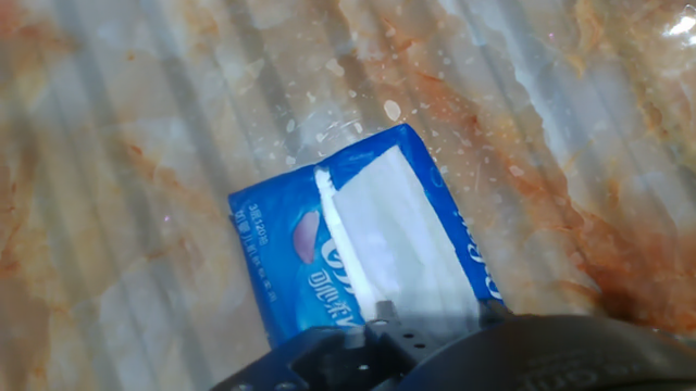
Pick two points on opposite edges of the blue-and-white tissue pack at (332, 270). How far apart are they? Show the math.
Real size ≈ 9.4 cm
Edges: (258, 302), (461, 217)
Apparent size = √((461 − 258)² + (302 − 217)²) = 220 px
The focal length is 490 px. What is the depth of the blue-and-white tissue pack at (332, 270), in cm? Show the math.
Depth = focal length × real size / apparent size = 490 × 9.4 / 220 = 20.9 cm
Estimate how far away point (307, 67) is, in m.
0.27
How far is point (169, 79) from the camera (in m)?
0.27
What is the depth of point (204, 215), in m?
0.26
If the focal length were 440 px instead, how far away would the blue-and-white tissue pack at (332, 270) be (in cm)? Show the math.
Depth = focal length × real size / apparent size = 440 × 9.4 / 220 = 18.8 cm
